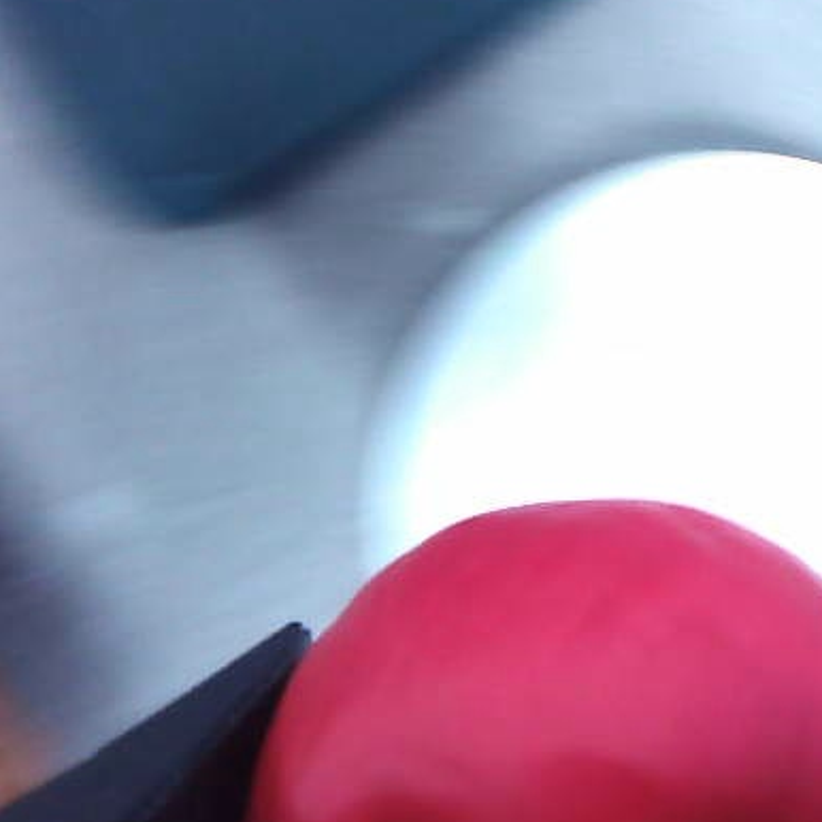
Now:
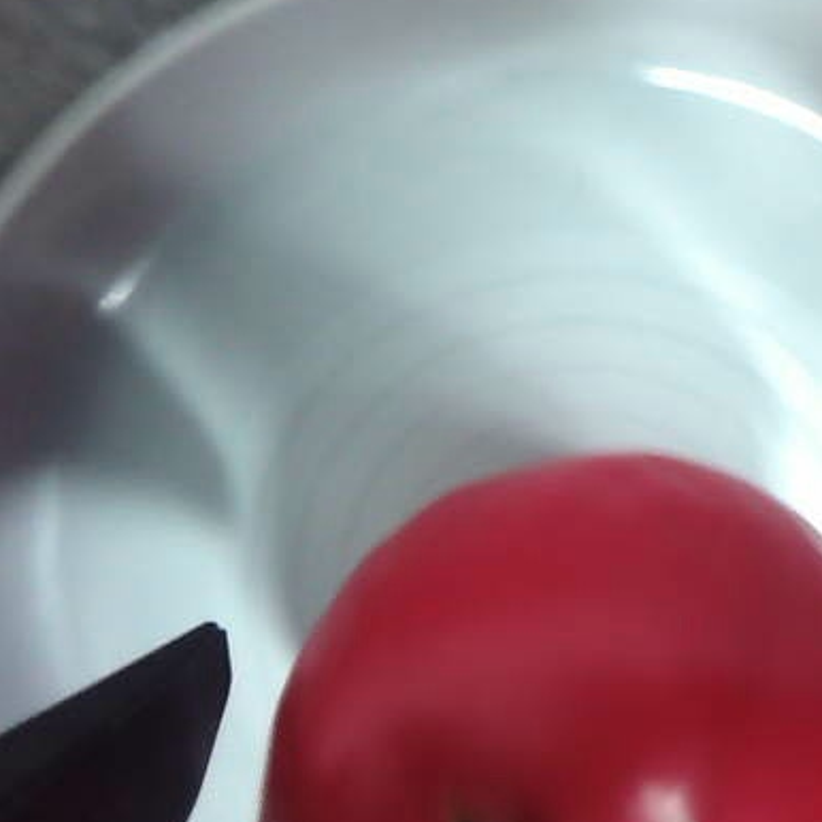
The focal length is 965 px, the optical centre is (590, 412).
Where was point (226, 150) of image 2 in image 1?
[573, 235]
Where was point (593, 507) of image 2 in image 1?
moved
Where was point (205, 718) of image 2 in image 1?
on the gripper
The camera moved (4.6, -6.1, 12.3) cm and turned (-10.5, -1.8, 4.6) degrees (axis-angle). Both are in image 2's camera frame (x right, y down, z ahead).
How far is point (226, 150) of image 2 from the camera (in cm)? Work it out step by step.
Match in image 1: (573, 235)
Lens distortion: small
Corrected for the turn = (573, 235) rotated by (10.5, 1.8, -4.6) degrees = (581, 45)
Disparity in x = 581 - 226 = 355 px
Pixels from centre = 581 - 590 = -9 px
Depth = (focal length * move right - pixels from centre * move ahead) / disparity = (965 * 4.6 - (-9) * 12.3) / 355 = (4439 - (-110.7)) / 355 = 4549.7 / 355 = 12.8 cm
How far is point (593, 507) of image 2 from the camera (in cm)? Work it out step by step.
Match in image 1: it moved, so can't triangulate
Depth by eye ~ 10.5 cm
